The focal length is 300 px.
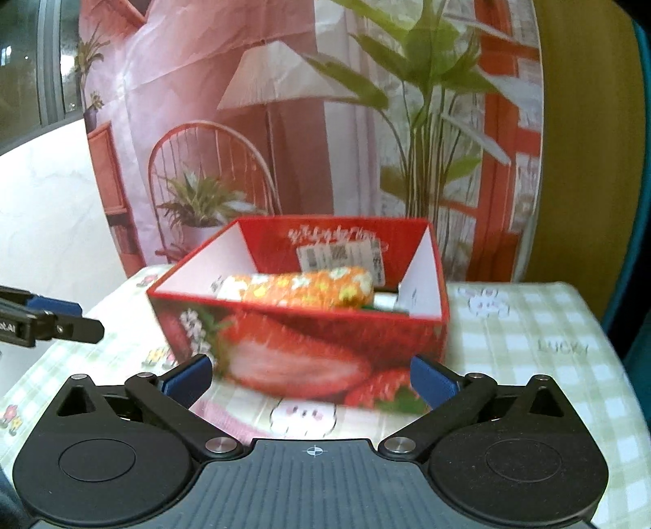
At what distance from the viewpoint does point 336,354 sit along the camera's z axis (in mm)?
265

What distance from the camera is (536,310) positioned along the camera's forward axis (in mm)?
393

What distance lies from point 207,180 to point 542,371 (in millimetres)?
722

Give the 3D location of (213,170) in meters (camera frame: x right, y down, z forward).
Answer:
(-0.216, -0.253, 0.620)

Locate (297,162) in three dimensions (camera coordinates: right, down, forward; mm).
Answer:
(-26, -235, 559)

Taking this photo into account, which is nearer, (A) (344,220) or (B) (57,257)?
(A) (344,220)

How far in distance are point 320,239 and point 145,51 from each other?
2.248 ft

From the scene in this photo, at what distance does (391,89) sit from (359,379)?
46.0 cm

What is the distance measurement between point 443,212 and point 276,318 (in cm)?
42.1

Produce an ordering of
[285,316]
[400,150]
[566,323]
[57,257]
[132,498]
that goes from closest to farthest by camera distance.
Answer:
[132,498] → [285,316] → [566,323] → [400,150] → [57,257]

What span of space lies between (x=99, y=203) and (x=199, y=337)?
41.22 inches

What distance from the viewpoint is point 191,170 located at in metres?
0.643

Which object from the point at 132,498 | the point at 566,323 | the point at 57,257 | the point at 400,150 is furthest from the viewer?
the point at 57,257

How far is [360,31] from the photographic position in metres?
0.380

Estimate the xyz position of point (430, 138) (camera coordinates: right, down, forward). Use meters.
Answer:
(0.209, -0.256, 0.460)

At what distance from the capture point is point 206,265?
1.343 ft

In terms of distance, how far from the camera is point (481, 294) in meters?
0.458

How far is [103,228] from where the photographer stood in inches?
39.20

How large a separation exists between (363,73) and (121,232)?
2.992ft

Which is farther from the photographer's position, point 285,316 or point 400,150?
point 400,150

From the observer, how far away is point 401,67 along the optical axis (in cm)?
40.1

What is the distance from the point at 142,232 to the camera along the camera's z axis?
33.54 inches
